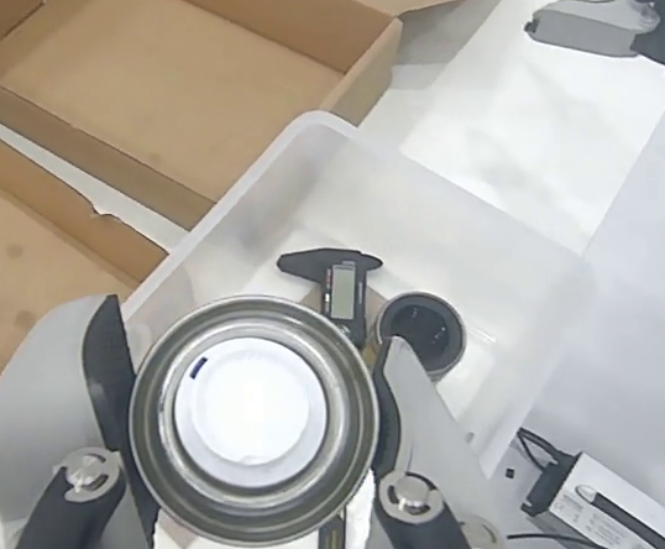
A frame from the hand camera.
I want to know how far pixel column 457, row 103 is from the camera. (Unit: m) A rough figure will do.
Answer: 0.53 metres
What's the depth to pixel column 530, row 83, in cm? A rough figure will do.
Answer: 55 centimetres
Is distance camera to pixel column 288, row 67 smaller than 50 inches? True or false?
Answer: true
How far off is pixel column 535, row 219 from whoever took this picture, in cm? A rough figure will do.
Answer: 48 centimetres
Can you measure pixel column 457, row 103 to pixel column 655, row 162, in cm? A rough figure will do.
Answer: 121 centimetres
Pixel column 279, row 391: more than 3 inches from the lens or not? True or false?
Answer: true
